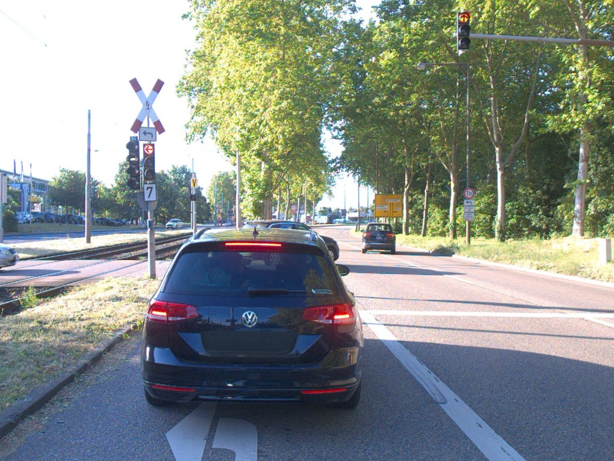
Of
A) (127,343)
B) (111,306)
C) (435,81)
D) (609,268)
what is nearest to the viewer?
(127,343)

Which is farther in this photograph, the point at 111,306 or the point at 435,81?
the point at 435,81

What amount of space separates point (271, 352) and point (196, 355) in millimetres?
535

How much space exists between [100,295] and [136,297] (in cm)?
108

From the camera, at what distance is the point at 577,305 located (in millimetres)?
13276

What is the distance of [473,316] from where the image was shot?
11.4m

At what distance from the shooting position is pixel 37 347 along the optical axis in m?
7.23

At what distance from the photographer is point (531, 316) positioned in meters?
11.5

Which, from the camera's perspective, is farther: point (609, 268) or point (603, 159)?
point (603, 159)

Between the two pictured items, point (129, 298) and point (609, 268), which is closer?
point (129, 298)

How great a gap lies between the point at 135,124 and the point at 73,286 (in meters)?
3.76

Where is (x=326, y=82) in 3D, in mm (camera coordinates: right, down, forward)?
(1168, -8424, 40010)

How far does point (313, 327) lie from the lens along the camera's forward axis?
15.5ft

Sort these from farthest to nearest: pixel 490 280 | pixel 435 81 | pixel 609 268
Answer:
pixel 435 81, pixel 609 268, pixel 490 280

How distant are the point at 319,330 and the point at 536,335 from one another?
19.1 feet

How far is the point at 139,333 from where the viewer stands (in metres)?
8.85

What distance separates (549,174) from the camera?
50.6m

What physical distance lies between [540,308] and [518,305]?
0.49m

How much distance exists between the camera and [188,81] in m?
57.6

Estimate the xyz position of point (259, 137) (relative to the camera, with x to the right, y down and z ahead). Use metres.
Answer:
(-3.00, -5.57, 41.74)

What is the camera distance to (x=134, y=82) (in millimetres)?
15156

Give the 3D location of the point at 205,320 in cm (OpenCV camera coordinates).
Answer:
(-70, 60, 464)

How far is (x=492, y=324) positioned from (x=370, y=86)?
42.8m
